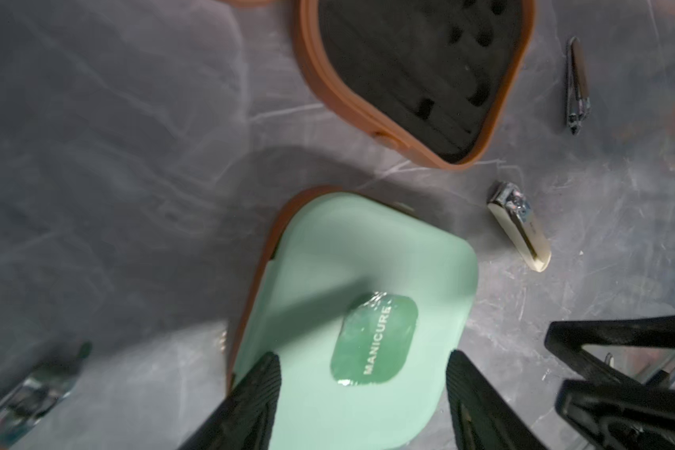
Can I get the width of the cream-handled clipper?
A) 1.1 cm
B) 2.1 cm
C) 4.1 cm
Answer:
B)
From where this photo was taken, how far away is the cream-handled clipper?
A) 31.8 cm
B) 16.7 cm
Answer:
B)
